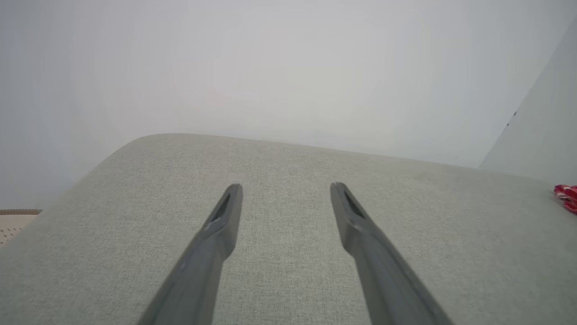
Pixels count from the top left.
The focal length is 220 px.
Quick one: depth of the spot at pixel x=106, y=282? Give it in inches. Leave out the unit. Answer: 7.6
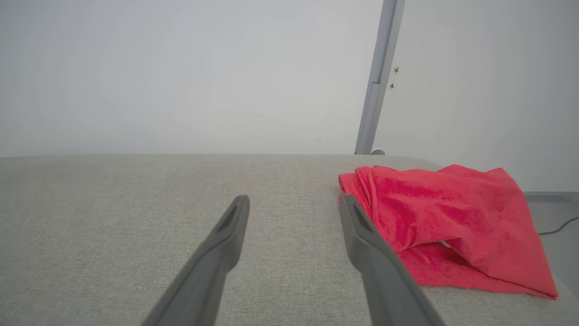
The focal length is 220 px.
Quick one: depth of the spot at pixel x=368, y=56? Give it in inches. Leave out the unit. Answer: 19.0
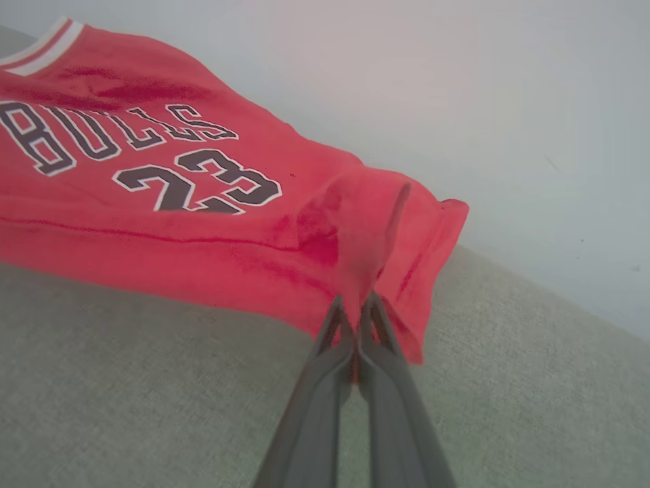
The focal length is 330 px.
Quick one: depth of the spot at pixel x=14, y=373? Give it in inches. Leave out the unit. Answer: 6.9
